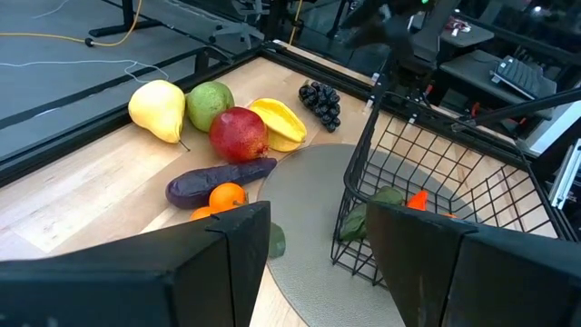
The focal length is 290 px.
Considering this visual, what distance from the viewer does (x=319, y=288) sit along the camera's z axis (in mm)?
335

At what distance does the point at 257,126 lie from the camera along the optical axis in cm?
43.1

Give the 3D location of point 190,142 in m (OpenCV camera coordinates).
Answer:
(-0.168, -0.041, 0.477)

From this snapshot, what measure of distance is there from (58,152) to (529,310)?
47.6 cm

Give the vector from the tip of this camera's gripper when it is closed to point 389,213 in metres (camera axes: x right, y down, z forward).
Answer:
(0.018, -0.005, -0.023)

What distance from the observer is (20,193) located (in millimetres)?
323

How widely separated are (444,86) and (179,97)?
1130mm

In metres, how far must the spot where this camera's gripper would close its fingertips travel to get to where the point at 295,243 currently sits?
0.277

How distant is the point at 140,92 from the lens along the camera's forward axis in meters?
0.432

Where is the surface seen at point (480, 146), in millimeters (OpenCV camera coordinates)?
(480, -53, 748)

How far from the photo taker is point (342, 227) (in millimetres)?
387

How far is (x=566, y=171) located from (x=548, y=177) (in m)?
0.065

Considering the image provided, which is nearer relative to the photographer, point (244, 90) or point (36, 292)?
point (36, 292)

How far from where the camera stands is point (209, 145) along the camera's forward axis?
484 millimetres

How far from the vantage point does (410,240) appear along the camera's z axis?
0.241ft

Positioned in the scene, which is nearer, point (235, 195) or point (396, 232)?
point (396, 232)

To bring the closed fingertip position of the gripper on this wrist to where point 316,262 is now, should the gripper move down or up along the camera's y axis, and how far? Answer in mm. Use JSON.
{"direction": "down", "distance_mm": 99}

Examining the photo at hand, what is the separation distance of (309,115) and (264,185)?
27.3cm

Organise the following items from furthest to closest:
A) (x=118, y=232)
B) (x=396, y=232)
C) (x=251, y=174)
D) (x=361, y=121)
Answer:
(x=361, y=121), (x=251, y=174), (x=118, y=232), (x=396, y=232)

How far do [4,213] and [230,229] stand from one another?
371 mm

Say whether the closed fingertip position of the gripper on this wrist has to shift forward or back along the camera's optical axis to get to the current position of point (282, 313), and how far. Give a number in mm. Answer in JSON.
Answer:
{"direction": "forward", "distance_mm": 195}

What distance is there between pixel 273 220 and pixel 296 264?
0.070 metres

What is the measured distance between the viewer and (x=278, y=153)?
0.518m

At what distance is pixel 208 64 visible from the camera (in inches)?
28.17

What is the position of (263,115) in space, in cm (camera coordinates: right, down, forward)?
(-4.9, -8.4, 48.3)

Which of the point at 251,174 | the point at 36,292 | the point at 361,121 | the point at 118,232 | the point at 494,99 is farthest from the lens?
the point at 494,99

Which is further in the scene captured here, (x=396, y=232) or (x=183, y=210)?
(x=183, y=210)
